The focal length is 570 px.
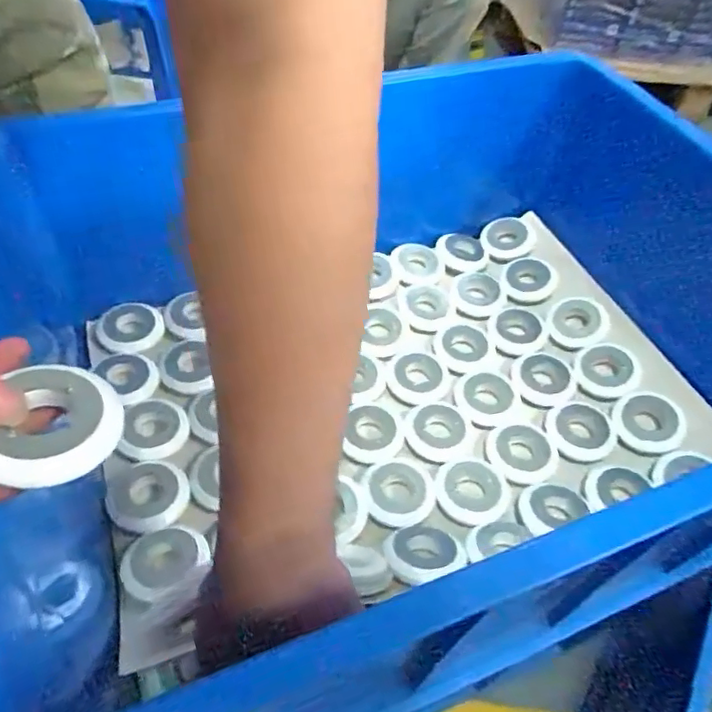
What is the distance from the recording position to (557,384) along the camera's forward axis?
1.714 feet

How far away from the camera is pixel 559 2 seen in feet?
5.008

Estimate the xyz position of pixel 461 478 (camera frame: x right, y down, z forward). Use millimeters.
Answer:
(86, 100, 465)

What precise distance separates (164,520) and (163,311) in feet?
0.710

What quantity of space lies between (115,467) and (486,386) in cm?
31.9

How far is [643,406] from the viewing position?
1.657ft

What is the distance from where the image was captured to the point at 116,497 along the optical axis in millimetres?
422

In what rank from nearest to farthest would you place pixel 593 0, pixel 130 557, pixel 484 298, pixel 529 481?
pixel 130 557
pixel 529 481
pixel 484 298
pixel 593 0

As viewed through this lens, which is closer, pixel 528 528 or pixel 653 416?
pixel 528 528

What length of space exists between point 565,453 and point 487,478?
76 millimetres

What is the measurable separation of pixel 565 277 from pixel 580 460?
0.210 metres

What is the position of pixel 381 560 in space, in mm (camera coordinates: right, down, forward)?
(18, 141, 395)

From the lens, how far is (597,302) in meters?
0.566

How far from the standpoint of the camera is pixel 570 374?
0.530 metres

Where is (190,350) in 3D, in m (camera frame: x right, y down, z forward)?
(-0.148, -0.005, 0.511)

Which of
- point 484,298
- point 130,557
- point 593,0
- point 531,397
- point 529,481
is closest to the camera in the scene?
point 130,557

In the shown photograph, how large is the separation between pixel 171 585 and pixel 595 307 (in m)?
0.449

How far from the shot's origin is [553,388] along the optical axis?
523mm

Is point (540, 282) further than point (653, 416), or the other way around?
point (540, 282)

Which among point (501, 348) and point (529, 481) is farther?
point (501, 348)

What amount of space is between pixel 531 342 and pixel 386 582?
0.269 metres

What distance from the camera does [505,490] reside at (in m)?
0.454

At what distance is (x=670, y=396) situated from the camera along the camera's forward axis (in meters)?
0.499
